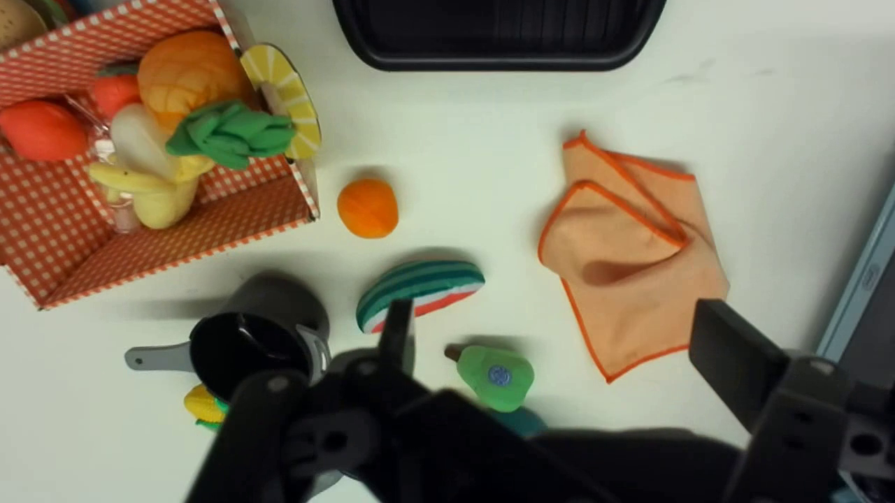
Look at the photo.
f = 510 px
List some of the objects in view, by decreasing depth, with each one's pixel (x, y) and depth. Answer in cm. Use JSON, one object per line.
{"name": "green pear toy", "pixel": [501, 379], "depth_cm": 52.0}
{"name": "black pot", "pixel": [183, 351], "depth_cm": 48.1}
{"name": "orange cloth", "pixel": [629, 242], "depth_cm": 47.1}
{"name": "red checkered box", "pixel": [59, 239], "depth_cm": 45.2}
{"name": "orange fruit toy", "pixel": [368, 208], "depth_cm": 44.8}
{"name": "yellow banana toy", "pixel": [159, 202], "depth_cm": 42.1}
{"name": "black tray", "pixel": [387, 35], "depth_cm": 41.4}
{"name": "orange fruit toy", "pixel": [182, 73], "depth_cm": 34.9}
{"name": "yellow lemon slice toy", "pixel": [265, 66], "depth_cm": 33.6}

